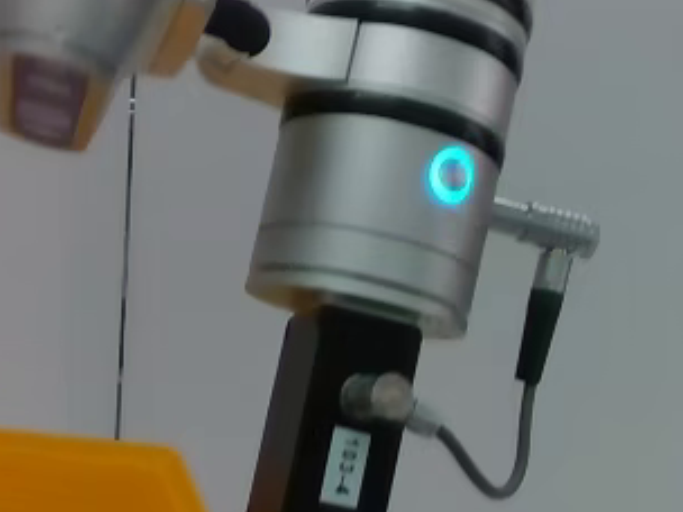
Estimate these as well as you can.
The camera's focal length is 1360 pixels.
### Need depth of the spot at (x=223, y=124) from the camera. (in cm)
88.1 cm.

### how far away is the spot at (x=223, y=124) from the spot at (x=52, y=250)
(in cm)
13.9 cm.

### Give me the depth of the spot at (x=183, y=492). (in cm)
51.9 cm.

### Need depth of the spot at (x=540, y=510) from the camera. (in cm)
81.8 cm.

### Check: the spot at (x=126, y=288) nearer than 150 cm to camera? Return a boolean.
True

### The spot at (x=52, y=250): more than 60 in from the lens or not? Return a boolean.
False

